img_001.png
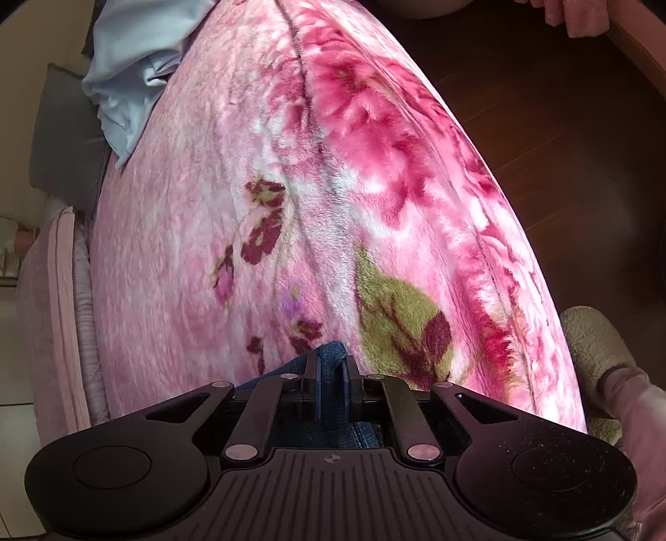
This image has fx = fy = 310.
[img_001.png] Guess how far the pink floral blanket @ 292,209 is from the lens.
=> 7.9 inches
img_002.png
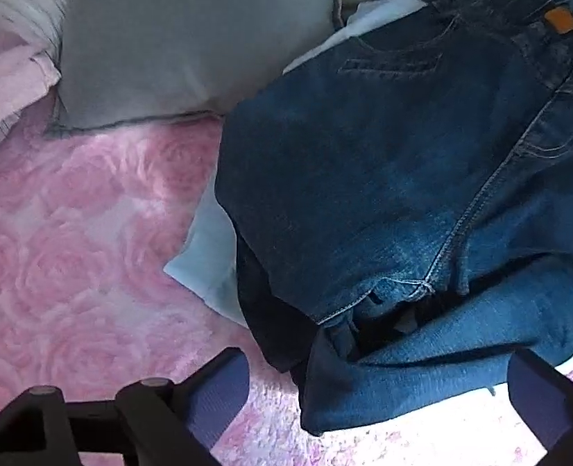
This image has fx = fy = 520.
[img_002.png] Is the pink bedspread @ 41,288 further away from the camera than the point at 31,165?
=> no
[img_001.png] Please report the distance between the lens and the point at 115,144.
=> 19.6 inches
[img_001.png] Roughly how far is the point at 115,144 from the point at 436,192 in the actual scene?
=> 27.2 inches
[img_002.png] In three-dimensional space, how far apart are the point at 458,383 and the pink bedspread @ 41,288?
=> 18.1 inches
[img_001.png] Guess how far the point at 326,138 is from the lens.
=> 7.1 inches
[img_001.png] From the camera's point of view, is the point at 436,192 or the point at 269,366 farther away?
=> the point at 269,366
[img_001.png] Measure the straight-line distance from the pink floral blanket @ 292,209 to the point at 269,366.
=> 4.4 inches
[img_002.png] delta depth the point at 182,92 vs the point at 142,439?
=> 20.9 inches
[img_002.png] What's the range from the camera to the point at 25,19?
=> 25.1 inches
